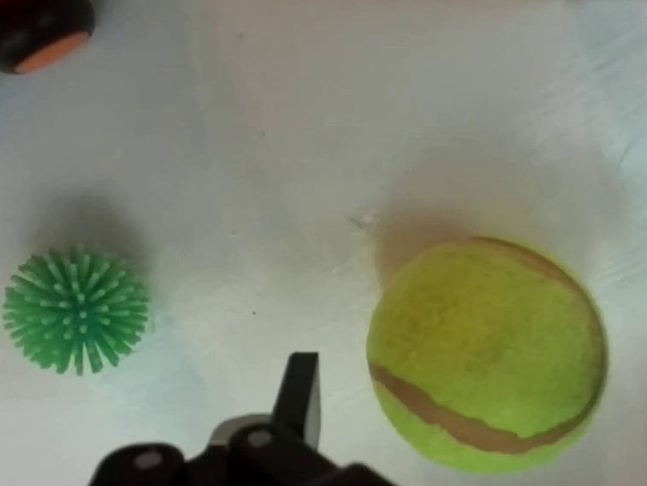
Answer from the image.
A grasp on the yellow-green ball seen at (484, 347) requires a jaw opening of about 2.2 in.
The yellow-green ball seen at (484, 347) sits 5.4 in from the camera.
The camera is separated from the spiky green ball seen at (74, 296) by 6.9 in.
